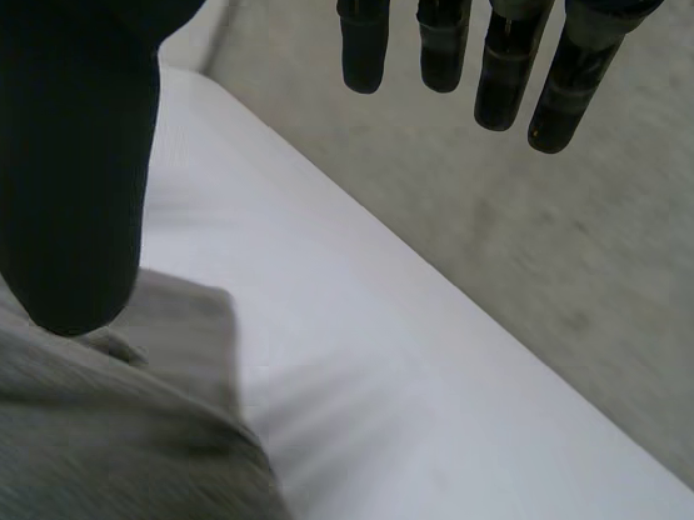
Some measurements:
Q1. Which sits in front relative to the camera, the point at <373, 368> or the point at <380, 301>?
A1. the point at <373, 368>

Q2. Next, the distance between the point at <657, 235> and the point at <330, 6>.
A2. 57.3 cm

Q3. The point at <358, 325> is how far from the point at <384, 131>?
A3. 36.4 cm

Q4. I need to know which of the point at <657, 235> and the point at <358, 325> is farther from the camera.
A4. the point at <657, 235>

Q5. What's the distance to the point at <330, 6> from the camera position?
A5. 77.4 cm

